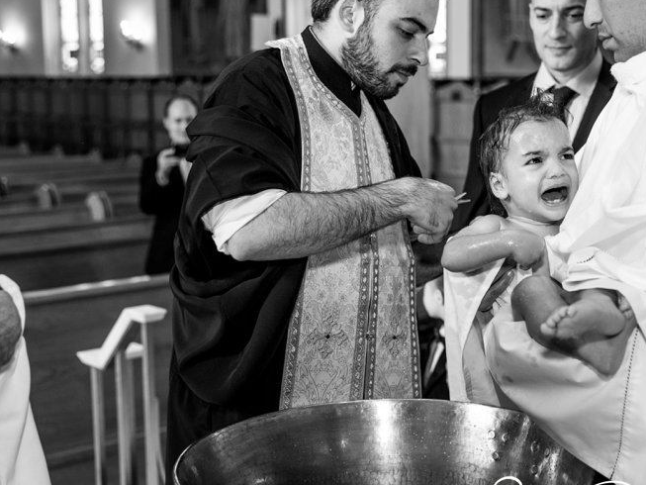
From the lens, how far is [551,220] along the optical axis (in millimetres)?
2129

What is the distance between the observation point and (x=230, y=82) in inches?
89.5

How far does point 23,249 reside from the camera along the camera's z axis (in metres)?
5.73

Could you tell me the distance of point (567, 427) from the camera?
1612 millimetres

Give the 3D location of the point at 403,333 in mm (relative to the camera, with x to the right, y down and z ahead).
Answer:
(182, 206, 2413)

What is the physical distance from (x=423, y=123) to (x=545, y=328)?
4021 millimetres

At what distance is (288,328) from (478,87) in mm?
10487

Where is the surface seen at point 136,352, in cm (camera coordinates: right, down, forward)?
(-74, 44, 425)

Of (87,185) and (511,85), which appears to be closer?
(511,85)

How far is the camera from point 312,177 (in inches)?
91.2

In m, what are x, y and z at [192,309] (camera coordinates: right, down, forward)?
(-0.28, 0.14, 2.27)

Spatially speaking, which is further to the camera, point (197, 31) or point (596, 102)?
point (197, 31)

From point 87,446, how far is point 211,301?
3024 mm

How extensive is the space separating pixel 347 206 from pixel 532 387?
67 cm

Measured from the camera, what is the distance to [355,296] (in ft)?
7.66

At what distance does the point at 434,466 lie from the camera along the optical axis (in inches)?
70.9

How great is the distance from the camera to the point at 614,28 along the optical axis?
1821mm

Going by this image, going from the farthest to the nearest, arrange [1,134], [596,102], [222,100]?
[1,134]
[596,102]
[222,100]

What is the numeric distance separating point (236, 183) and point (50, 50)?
1836 centimetres

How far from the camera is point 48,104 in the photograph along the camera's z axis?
1934cm

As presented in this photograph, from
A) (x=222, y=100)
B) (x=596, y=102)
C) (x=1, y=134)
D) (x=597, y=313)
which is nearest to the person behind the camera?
(x=597, y=313)

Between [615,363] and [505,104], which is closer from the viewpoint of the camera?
[615,363]

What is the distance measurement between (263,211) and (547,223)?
58cm
